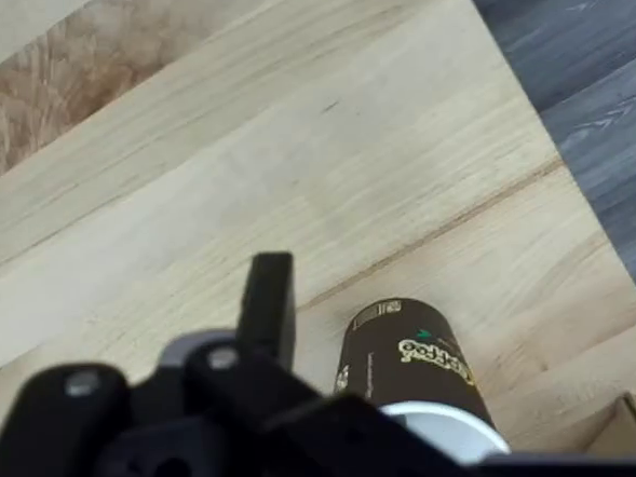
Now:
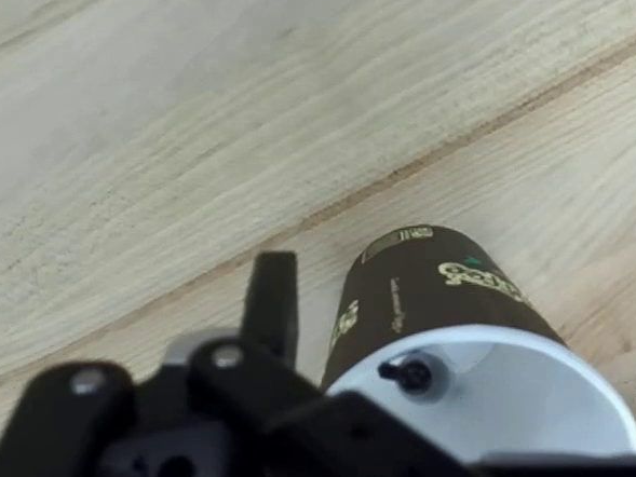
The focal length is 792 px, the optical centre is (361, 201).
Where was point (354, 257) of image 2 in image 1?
[348, 322]
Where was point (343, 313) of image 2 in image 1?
[340, 373]
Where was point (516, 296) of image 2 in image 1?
[447, 364]
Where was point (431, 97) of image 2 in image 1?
[394, 217]
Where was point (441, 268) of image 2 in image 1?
[400, 345]
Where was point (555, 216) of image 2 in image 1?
[486, 287]
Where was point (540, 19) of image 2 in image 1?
[465, 165]
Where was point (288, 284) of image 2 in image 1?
on the gripper
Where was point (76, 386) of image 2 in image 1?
on the gripper
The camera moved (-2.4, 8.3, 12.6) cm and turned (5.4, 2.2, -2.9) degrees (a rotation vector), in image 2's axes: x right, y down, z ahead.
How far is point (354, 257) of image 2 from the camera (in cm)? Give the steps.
Same point in image 1: (348, 322)
Lens distortion: small
Corrected for the turn = (348, 322) rotated by (-5.4, -2.2, 2.9) degrees = (309, 398)
Parallax in y = 398 - 257 = 141 px
Pixels from centre = 398 - 201 = 197 px
Depth = (focal length · move down - pixels from centre · move ahead) / parallax = (792 · 8.3 - 197 · 12.6) / 141 = (6573.6 - 2482.2) / 141 = 4091.4 / 141 = 29.0 cm
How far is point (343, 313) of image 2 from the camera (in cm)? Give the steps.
Same point in image 1: (340, 373)
Lens distortion: small
Corrected for the turn = (340, 373) rotated by (-5.4, -2.2, 2.9) degrees = (298, 451)
Parallax in y = 451 - 313 = 138 px
Pixels from centre = 451 - 201 = 250 px
Depth = (focal length · move down - pixels from centre · move ahead) / parallax = (792 · 8.3 - 250 · 12.6) / 138 = (6573.6 - 3150) / 138 = 3423.6 / 138 = 24.8 cm
